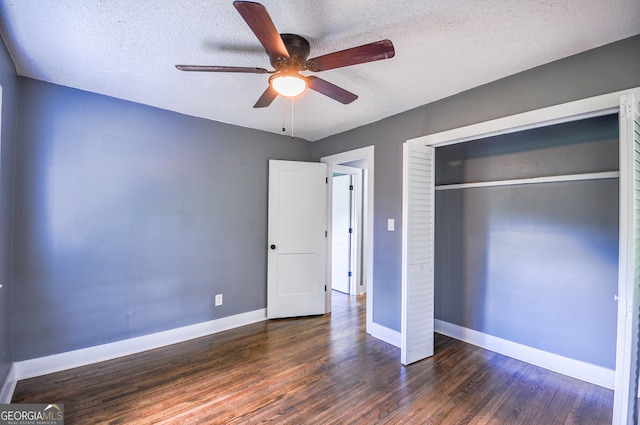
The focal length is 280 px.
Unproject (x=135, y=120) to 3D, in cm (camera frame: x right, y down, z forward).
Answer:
(-182, -91, 280)

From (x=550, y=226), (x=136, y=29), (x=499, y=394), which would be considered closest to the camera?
(x=136, y=29)

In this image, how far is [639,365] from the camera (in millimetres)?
1503

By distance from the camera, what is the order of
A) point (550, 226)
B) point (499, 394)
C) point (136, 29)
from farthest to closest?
point (550, 226) → point (499, 394) → point (136, 29)

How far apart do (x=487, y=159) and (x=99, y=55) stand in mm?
3514

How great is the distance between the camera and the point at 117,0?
4.83ft

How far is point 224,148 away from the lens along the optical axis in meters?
3.39

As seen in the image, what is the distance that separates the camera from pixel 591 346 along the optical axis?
2326mm

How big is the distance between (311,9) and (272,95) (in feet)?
2.15

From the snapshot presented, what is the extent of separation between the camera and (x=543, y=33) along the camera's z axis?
1.72 metres

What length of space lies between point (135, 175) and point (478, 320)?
3.81 metres

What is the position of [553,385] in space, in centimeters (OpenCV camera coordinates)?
(187, 138, 227)

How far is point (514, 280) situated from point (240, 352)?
2.80 meters

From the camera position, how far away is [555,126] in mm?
2574

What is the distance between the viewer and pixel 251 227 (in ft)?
11.8

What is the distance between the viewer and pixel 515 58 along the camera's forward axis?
198 cm

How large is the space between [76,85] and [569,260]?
14.9ft

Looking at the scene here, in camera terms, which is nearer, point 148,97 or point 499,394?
point 499,394

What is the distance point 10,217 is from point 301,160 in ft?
9.75

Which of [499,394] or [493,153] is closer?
[499,394]

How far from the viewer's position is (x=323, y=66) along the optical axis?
1667mm

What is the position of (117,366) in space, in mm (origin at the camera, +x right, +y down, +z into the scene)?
(-1799, 1368, 2523)

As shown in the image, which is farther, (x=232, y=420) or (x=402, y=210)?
(x=402, y=210)
